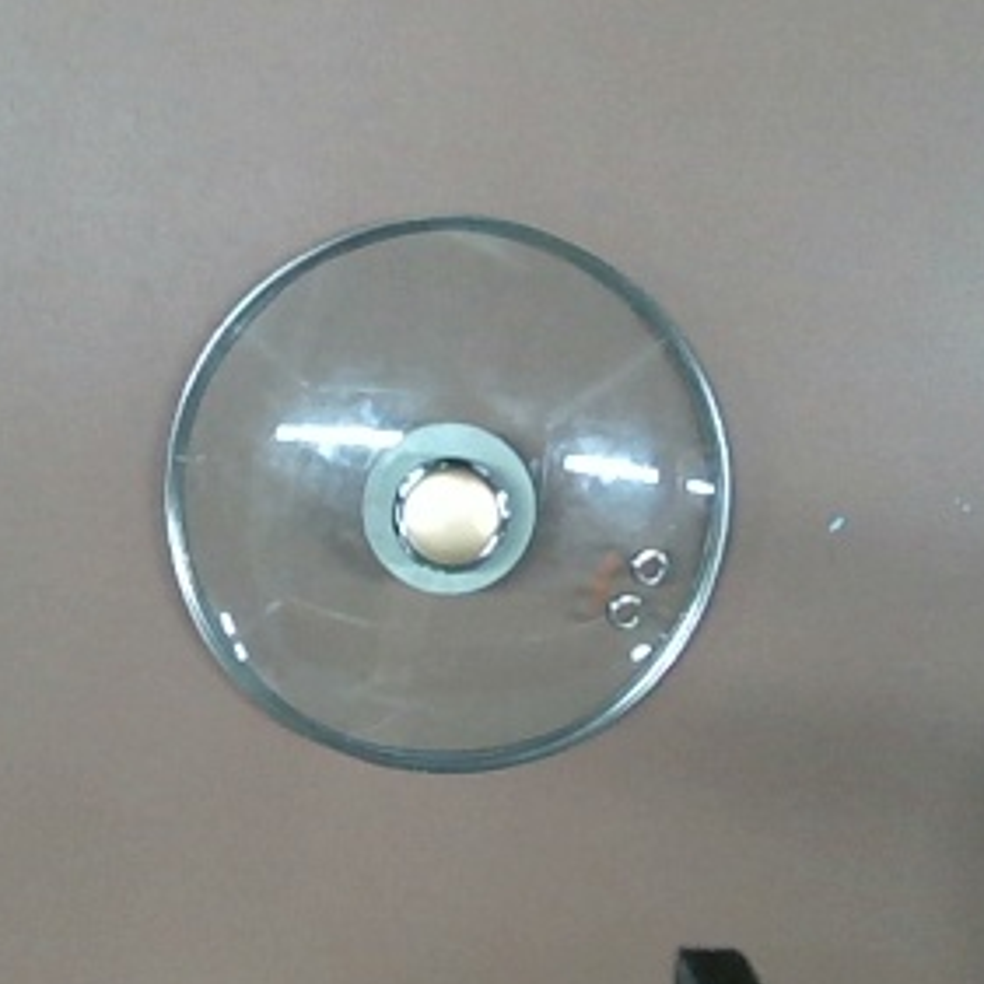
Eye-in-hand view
Q1. Along the viewing direction, how far away is the lid at pixel (446, 477)? A rough figure will do.
A1. 53 cm

Q2. Is the lid at pixel (446, 477)'s width under 31 cm? Write 1 for yes and 0 for no.
A2. 1

